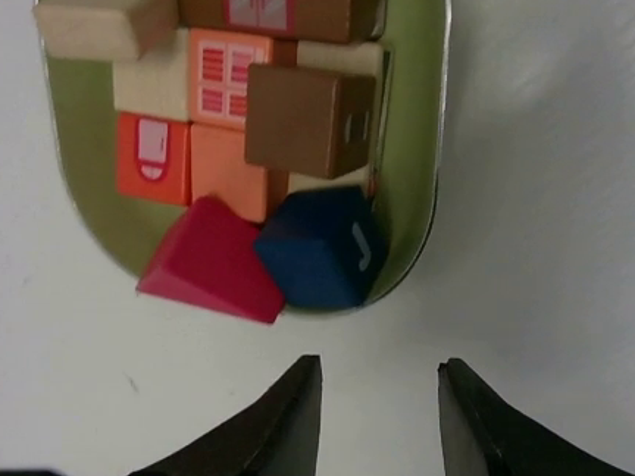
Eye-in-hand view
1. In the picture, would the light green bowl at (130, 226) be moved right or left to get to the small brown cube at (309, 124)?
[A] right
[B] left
A
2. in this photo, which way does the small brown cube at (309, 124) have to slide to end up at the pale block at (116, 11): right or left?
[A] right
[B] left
B
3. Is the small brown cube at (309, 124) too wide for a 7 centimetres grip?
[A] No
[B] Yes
A
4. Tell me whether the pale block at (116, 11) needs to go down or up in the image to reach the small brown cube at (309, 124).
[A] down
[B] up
A
